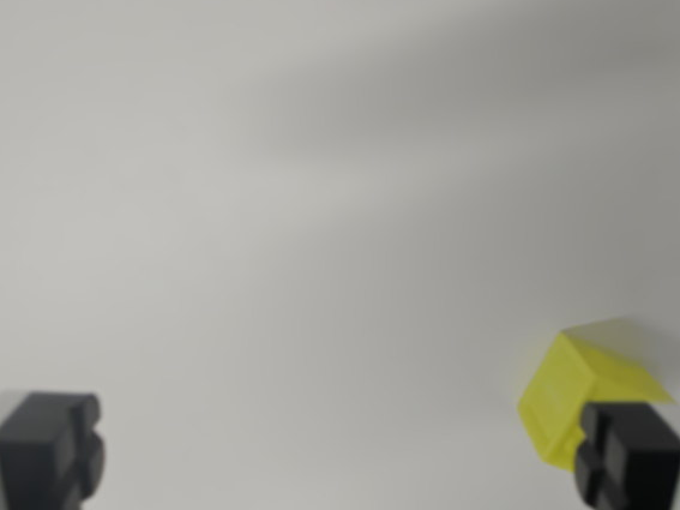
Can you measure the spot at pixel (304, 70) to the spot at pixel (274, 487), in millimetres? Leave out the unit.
251
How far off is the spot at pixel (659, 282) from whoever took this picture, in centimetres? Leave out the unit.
33.8
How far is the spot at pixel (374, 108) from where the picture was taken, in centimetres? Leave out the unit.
31.8
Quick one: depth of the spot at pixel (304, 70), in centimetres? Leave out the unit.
31.4
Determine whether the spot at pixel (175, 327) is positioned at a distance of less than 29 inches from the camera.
yes
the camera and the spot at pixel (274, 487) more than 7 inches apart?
yes
